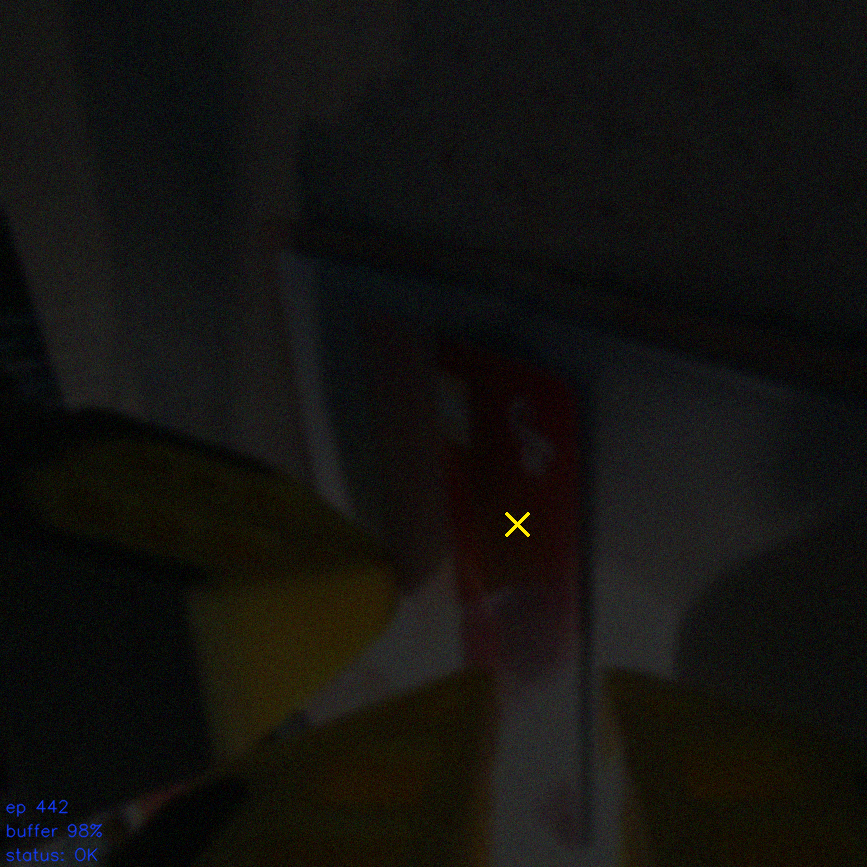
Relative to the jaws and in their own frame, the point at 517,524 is 0 cm to the left, 2 cm up and 2 cm forward.
